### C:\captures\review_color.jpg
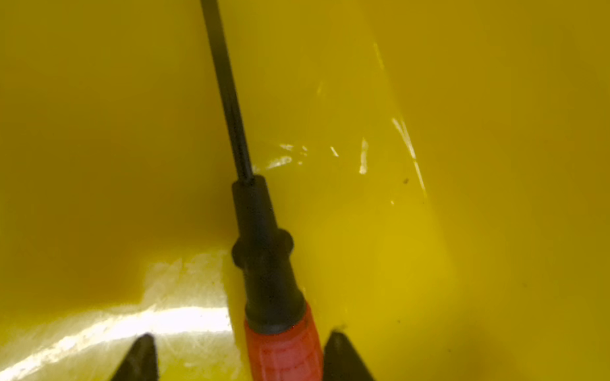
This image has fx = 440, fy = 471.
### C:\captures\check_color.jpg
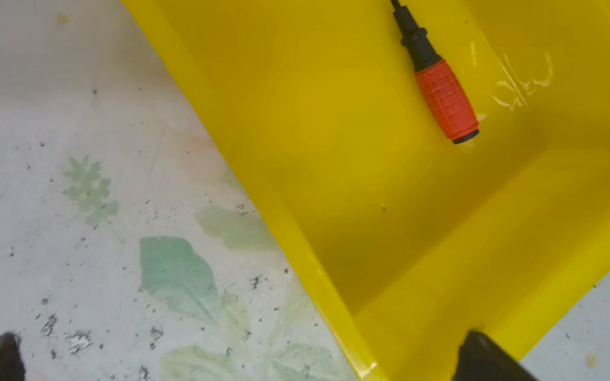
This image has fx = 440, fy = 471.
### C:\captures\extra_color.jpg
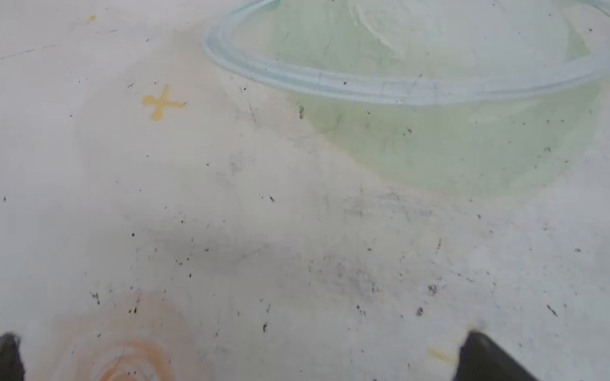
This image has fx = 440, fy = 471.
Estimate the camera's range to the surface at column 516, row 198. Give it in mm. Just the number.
242
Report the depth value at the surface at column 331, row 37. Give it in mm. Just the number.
275
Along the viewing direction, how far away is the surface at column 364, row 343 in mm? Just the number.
201
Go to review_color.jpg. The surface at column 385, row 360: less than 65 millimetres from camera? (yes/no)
no
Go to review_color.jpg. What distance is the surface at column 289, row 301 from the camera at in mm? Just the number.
107
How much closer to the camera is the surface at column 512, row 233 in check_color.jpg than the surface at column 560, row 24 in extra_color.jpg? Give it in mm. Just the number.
70
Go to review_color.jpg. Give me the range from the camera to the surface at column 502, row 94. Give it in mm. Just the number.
89
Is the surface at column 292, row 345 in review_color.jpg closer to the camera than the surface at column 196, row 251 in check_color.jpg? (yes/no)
yes
